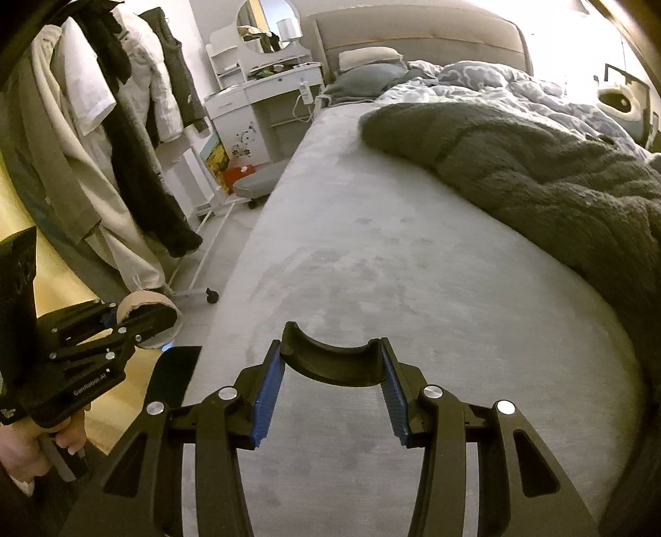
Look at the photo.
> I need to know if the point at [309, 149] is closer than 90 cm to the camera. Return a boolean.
True
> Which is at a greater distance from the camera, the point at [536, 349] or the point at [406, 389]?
point at [536, 349]
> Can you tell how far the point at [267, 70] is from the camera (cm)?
120.2
